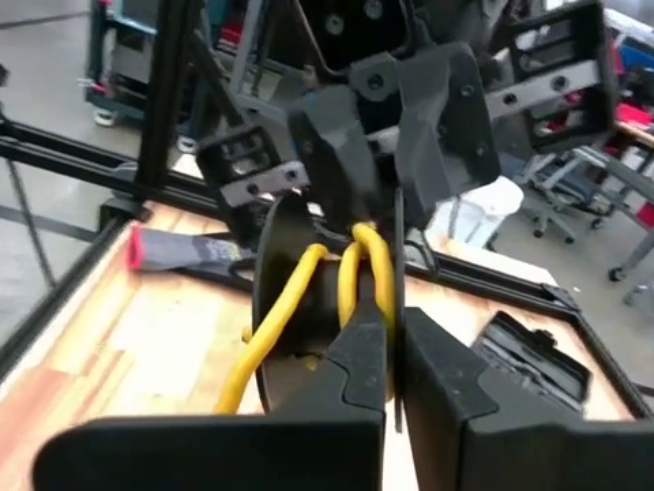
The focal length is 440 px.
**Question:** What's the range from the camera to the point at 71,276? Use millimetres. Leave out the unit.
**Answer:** 468

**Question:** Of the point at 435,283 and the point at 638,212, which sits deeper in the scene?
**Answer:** point at 638,212

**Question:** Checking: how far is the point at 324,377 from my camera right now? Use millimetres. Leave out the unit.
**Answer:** 69

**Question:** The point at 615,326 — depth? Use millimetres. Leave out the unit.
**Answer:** 2519

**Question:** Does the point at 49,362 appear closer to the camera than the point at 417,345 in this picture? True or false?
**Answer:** false

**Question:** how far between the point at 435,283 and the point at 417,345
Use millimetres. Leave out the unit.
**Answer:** 645

